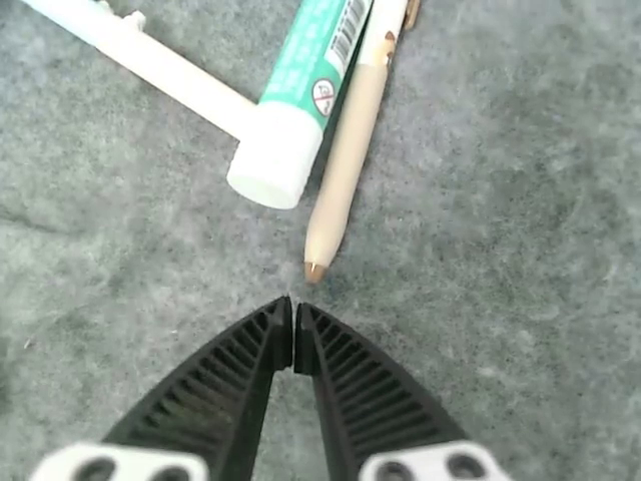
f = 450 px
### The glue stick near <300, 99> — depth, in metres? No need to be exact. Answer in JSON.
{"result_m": 0.12}

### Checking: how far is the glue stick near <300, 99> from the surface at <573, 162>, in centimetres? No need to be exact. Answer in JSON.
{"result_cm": 9}

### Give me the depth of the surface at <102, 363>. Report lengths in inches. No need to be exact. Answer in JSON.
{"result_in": 5}

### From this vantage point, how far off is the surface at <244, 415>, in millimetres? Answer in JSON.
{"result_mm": 88}

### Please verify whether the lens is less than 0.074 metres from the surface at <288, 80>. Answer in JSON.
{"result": false}

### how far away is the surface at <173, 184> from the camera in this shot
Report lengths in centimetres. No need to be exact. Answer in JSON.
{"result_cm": 14}

